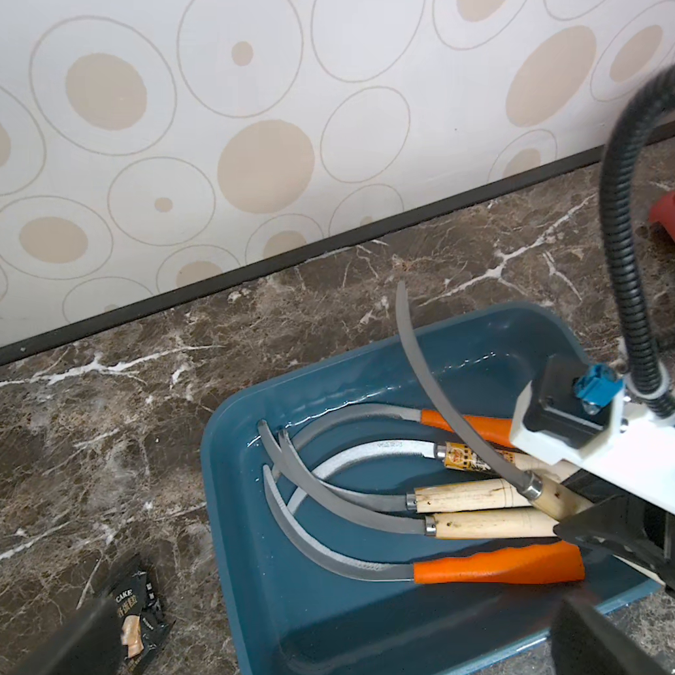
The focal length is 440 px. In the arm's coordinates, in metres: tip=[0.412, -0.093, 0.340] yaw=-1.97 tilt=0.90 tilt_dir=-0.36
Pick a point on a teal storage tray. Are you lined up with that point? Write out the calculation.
Teal storage tray: at (327, 653)
Spot straight below the gripper: (354, 597)
Gap right in the picture ~ -0.023 m
Gap up in the picture ~ -0.040 m
Picture right, in the arm's axes = (cos(yaw), sin(yaw)) = (cos(-1.97), sin(-1.97)) = (-0.389, -0.921)
Picture up, in the arm's axes = (-sin(yaw), cos(yaw)) = (0.921, -0.389)
Move = gap right * picture right + gap up * picture up = -0.023 * (-0.389, -0.921) + (-0.040) * (0.921, -0.389) = (-0.028, 0.037) m
Target = tip + move = (0.412, -0.093) + (-0.028, 0.037) = (0.384, -0.056) m
Distance to move = sqrt((-0.028)**2 + 0.037**2) = 0.046 m
Lined up (within 0.02 m)? 0.046 >= 0.02, so no
